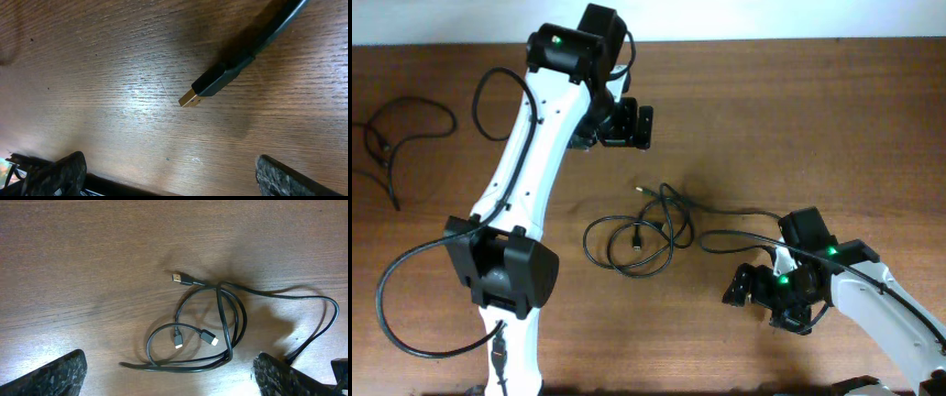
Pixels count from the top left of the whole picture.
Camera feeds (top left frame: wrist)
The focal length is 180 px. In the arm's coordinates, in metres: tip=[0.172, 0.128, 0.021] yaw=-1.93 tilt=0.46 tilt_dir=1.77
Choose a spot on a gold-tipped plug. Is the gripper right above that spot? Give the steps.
Gold-tipped plug: at (209, 86)
Spot straight below the gripper: (191, 120)
Offset right in the picture ≈ 0.011 m
Offset up in the picture ≈ 0.040 m
Picture right, in the arm's axes = (cos(yaw), sin(yaw)) = (cos(-1.93), sin(-1.93)) = (-0.352, -0.936)
Picture up, in the arm's axes = (-sin(yaw), cos(yaw)) = (0.936, -0.352)
Move = offset right × picture right + offset up × picture up = 0.011 × (-0.352, -0.936) + 0.040 × (0.936, -0.352) = (0.034, -0.024) m
New position = tip + move = (0.172, 0.128) + (0.034, -0.024) = (0.206, 0.104) m
Length of the move = √(0.034² + (-0.024)²) = 0.042 m
Lined up (within 0.02 m)? 0.042 ≥ 0.02, so no
